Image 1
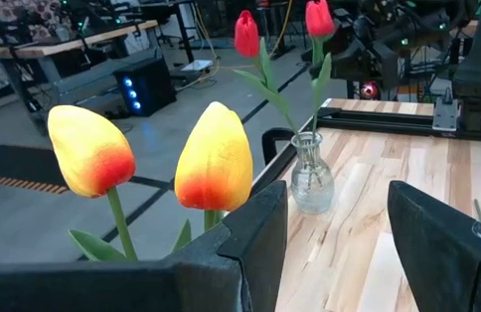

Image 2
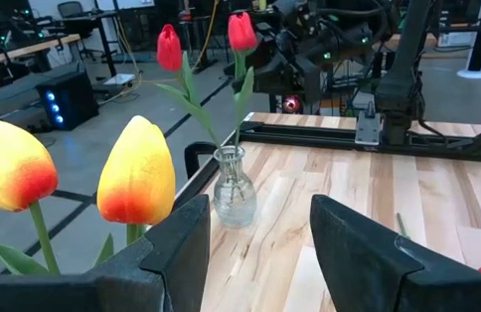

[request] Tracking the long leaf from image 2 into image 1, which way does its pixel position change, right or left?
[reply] right
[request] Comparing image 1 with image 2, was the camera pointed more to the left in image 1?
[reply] yes
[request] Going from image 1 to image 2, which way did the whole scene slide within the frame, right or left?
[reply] left
